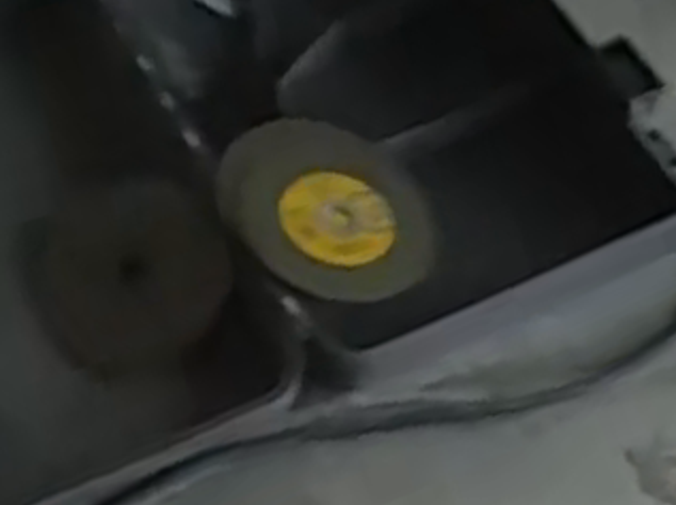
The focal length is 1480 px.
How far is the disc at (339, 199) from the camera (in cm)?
78.9
